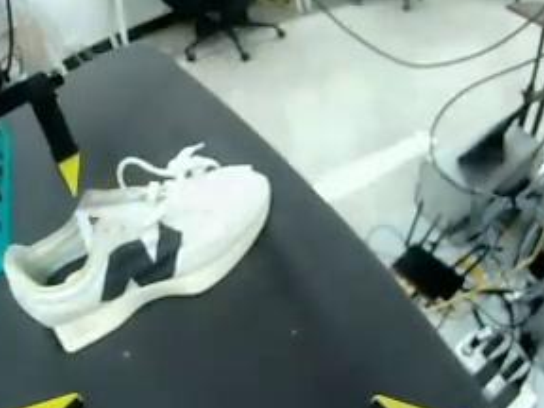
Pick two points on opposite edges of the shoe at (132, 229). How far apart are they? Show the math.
Physical span ≈ 13.2 cm
Endpoints: (103, 190), (183, 295)
Span in pixels = √((183 − 103)² + (295 − 190)²) = 132 px
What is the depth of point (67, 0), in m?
2.48
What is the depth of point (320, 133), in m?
1.74
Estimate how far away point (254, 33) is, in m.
2.58
